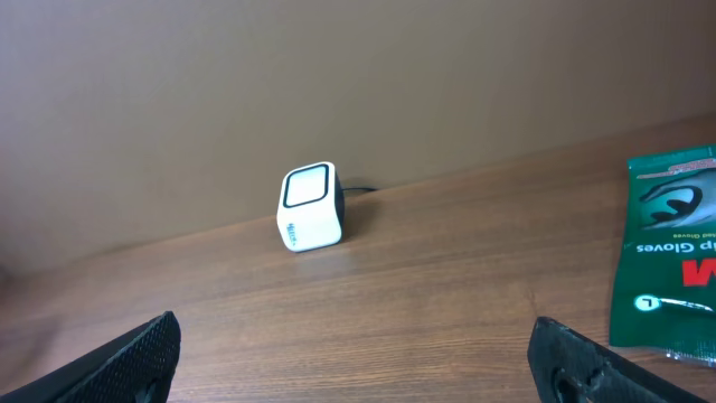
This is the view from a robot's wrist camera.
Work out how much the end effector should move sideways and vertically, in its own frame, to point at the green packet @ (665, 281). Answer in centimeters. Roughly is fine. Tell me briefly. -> The gripper should go 24cm right and 11cm down.
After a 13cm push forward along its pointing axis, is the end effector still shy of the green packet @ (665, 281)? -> yes
